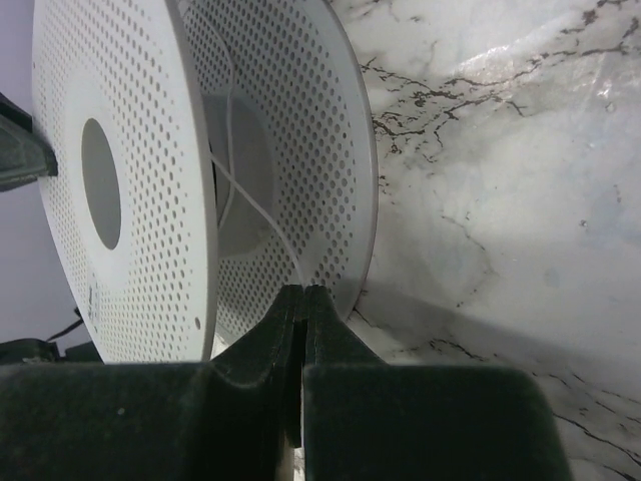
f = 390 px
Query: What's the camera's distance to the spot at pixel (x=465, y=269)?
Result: 117 millimetres.
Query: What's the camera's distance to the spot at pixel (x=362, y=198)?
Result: 139 millimetres.
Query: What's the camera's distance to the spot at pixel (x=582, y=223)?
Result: 91 millimetres.
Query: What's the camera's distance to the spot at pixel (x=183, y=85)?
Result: 94 millimetres.
